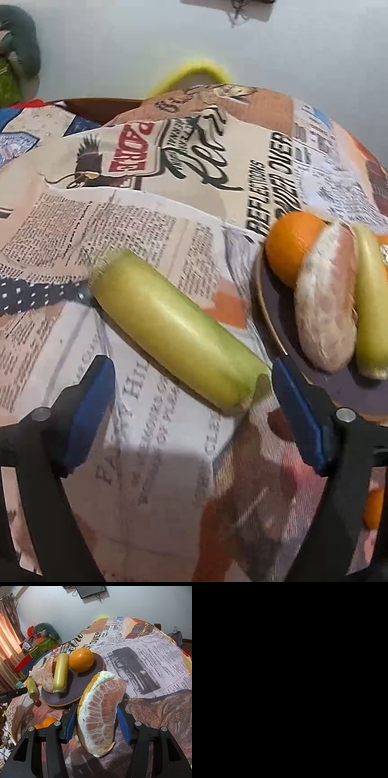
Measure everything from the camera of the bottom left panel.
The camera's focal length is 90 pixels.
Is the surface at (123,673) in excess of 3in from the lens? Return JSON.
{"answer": true}
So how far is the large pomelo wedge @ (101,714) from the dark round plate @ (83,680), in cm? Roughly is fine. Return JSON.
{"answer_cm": 13}
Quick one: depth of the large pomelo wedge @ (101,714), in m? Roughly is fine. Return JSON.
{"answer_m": 0.10}
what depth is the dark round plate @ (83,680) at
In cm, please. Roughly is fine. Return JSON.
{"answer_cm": 22}
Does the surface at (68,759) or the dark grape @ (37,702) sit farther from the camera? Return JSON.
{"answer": "dark grape @ (37,702)"}
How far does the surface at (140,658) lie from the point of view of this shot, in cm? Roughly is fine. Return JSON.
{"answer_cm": 21}
